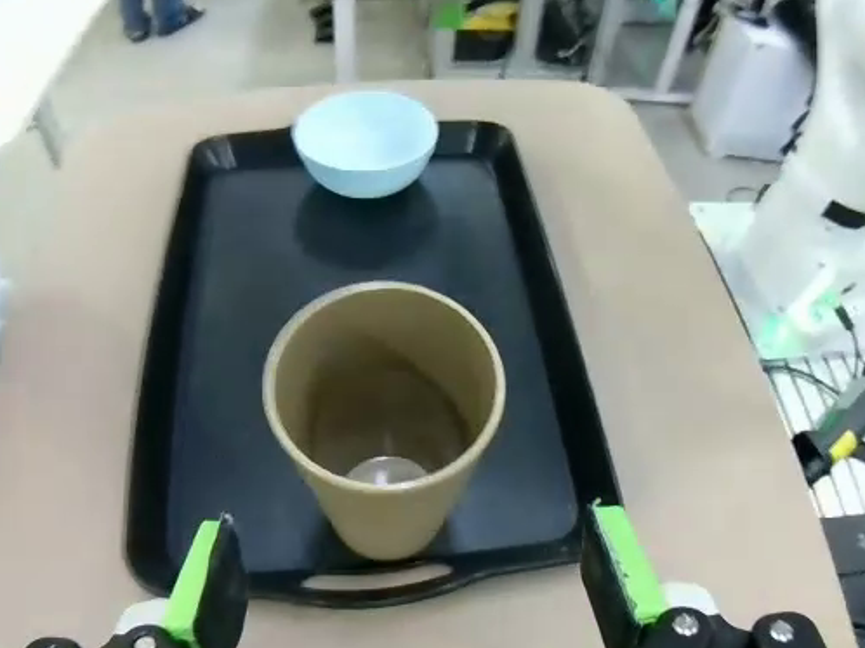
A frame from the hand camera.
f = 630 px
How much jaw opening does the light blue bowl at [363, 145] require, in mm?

110 mm or so.

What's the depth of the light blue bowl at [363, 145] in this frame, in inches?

The depth is 20.3 in.

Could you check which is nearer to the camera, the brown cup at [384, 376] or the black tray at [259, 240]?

It's the brown cup.

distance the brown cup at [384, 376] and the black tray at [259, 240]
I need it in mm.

About 235 mm apart.

